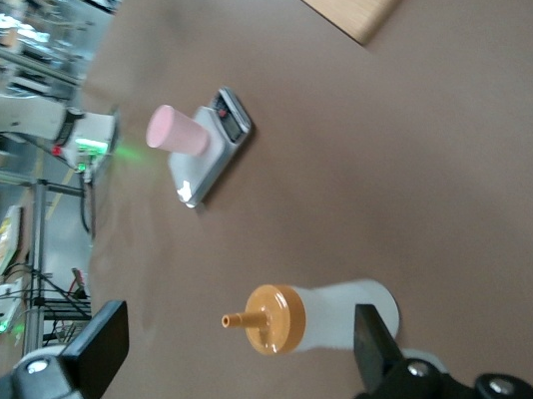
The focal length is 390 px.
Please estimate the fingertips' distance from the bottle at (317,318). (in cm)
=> That's about 16.4 cm.
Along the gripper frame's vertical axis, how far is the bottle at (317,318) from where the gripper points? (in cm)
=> It's 7.5 cm down in the gripper's frame.
